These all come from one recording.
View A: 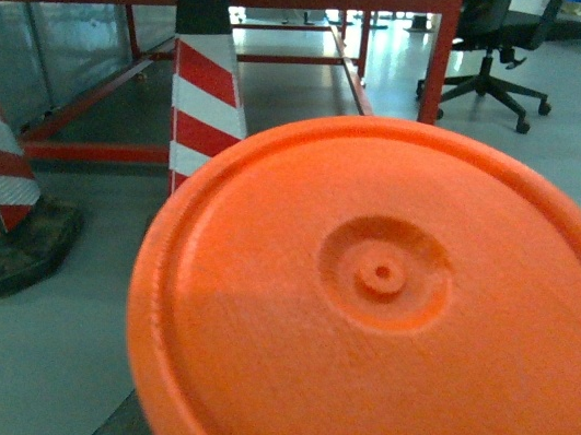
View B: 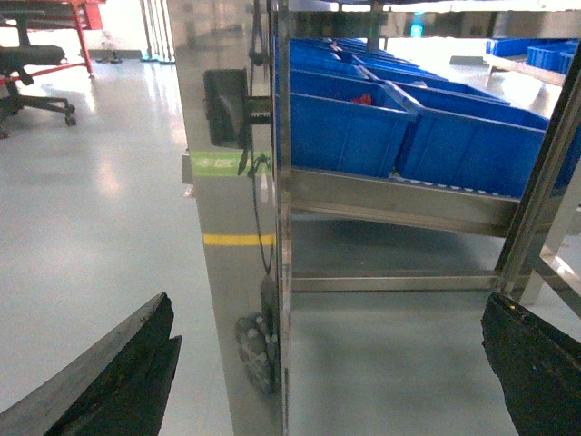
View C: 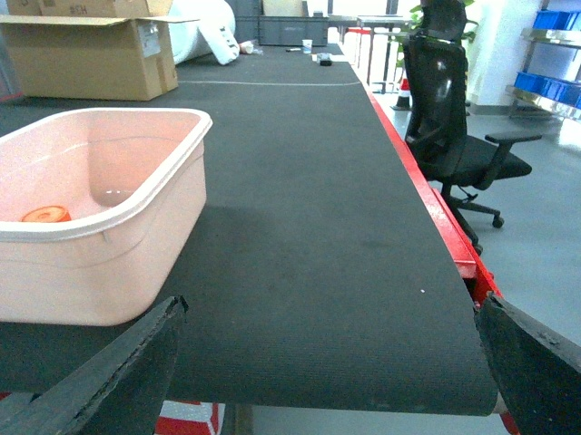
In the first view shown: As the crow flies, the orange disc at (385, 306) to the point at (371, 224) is 1.6 cm.
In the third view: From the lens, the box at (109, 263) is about 31.5 cm away.
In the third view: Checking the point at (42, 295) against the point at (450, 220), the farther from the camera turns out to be the point at (450, 220).
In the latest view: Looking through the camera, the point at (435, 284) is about 44.2 cm away.
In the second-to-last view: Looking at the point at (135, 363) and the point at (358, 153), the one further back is the point at (358, 153).
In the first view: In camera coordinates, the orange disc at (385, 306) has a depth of 7.7 cm.
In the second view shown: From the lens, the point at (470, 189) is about 90.3 cm away.
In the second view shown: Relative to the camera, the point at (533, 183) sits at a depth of 79.4 cm.
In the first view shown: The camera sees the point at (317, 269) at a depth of 8.0 cm.
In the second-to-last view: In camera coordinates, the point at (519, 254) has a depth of 85.4 cm.
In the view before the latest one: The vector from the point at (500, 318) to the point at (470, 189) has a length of 90.2 cm.
